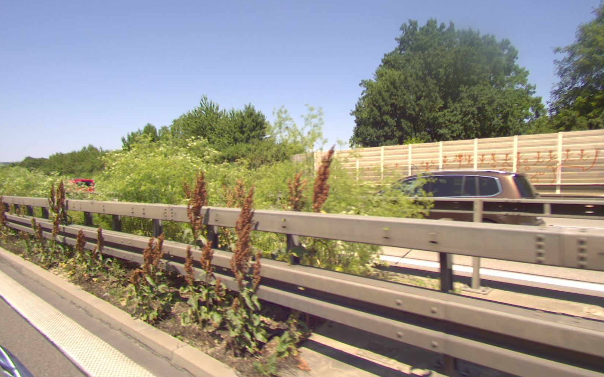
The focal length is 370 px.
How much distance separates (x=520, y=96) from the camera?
41.1 m

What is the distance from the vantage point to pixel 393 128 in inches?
1473

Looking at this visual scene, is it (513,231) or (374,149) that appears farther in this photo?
(374,149)

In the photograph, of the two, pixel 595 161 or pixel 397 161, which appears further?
pixel 397 161

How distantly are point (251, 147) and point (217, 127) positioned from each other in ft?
31.5

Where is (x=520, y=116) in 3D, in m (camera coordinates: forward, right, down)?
(38.73, 23.16, -7.47)

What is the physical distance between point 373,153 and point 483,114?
23515 millimetres

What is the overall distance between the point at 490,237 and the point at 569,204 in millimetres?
2461

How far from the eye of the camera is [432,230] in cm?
233

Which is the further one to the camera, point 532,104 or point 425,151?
point 532,104

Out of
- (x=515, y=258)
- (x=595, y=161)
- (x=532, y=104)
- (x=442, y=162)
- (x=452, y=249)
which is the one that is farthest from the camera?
(x=532, y=104)

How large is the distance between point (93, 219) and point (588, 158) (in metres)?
20.9

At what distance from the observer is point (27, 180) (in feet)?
44.8

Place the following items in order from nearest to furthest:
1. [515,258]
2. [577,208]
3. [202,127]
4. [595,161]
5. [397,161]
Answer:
[515,258], [577,208], [595,161], [397,161], [202,127]

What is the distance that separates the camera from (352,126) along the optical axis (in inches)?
1956

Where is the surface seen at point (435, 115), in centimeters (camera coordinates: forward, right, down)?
(3916, 1423, -763)

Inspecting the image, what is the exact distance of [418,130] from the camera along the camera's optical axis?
123 ft

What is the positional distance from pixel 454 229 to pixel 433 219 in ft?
0.52

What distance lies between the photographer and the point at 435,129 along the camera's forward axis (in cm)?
4688

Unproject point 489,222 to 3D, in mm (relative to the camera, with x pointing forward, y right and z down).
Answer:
(2141, 1094, 189)

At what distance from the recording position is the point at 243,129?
49.9 meters

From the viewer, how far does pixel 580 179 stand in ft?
58.9

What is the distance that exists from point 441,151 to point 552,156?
18.6 feet
